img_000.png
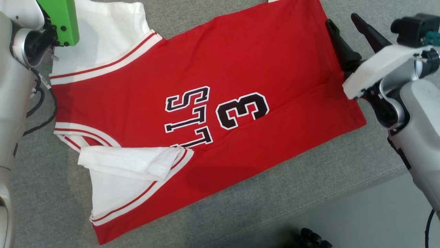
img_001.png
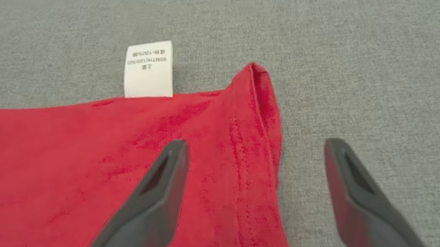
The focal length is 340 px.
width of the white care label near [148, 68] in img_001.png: 3 cm
